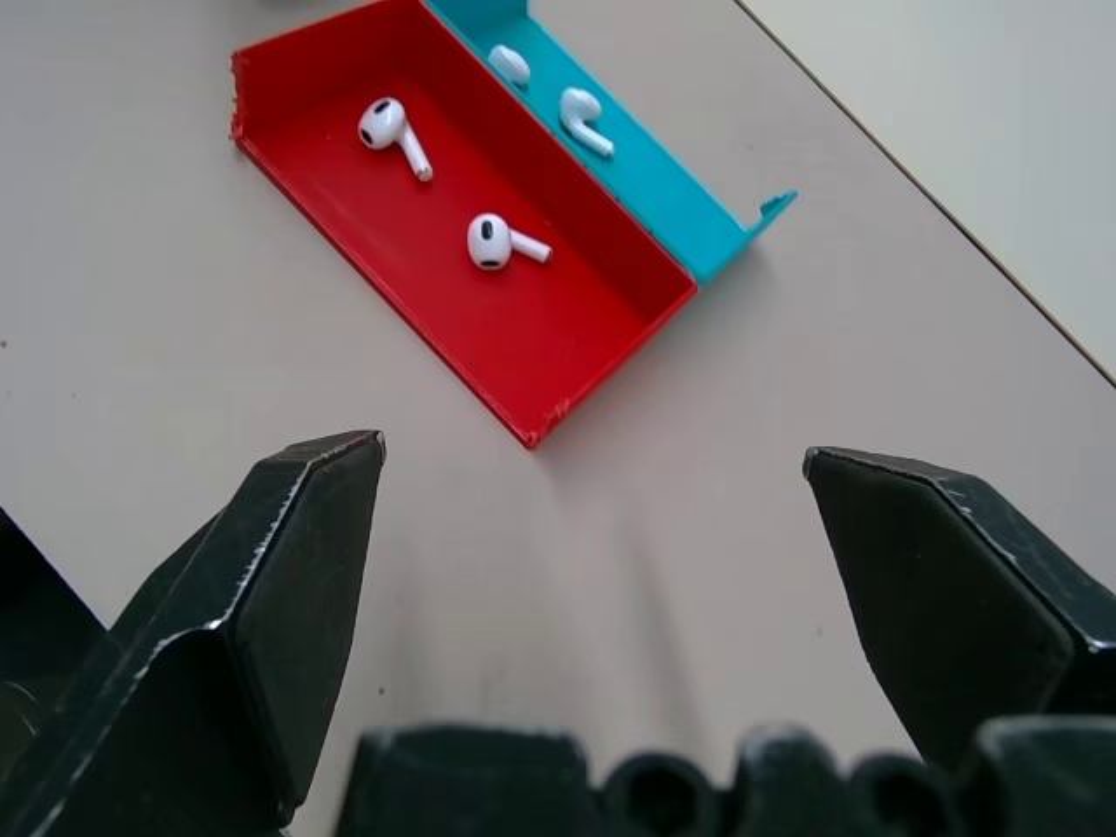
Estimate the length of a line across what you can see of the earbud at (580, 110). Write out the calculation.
True size ≈ 2.6 cm
Edges: (573, 88), (593, 151)
Size in pixels = √((593 − 573)² + (151 − 88)²) = 66 px
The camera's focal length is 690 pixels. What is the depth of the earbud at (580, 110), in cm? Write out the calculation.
Distance from the camera = focal length × true size / size in pixels = 690 × 2.6 / 66 = 27.2 cm
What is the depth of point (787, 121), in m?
0.340
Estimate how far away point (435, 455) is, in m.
0.216
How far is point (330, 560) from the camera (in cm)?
7.9
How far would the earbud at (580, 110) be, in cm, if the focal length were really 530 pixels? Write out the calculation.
Distance from the camera = focal length × true size / size in pixels = 530 × 2.6 / 66 = 20.9 cm
